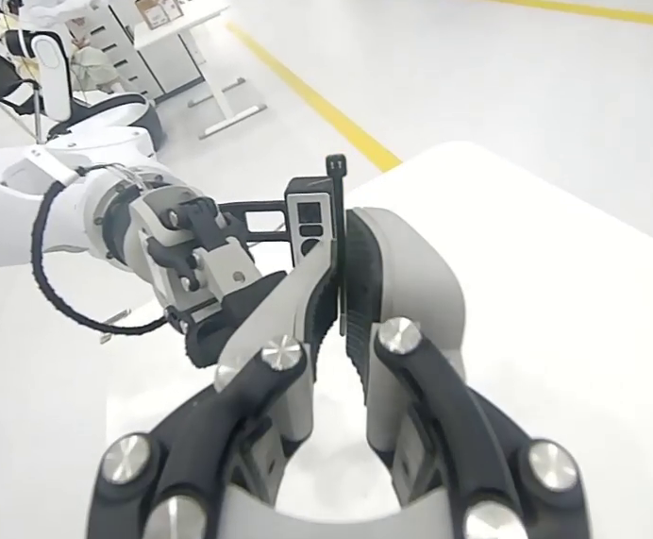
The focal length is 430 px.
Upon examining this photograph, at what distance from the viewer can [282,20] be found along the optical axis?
391.7 centimetres

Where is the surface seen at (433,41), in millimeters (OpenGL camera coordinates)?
(698, 1489, -2575)

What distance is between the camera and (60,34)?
2.36 metres

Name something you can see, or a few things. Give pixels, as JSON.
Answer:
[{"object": "zip tie", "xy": [335, 165]}]

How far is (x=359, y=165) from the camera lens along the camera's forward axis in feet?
6.37

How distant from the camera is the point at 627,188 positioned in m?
1.33

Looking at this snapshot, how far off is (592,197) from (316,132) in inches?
55.58

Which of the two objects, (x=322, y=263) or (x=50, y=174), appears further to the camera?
(x=50, y=174)

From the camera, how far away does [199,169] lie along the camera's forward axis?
241.5 centimetres

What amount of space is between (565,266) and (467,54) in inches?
91.29

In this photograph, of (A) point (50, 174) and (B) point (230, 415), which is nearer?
(B) point (230, 415)

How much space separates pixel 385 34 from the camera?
9.506ft

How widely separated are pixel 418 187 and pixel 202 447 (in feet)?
1.86

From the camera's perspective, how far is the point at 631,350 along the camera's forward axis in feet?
1.17

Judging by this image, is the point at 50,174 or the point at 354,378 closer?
the point at 50,174

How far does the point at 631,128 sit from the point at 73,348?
2.36 m

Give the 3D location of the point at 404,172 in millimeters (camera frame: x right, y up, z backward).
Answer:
(120, 152, -630)

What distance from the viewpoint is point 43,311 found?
204.2cm
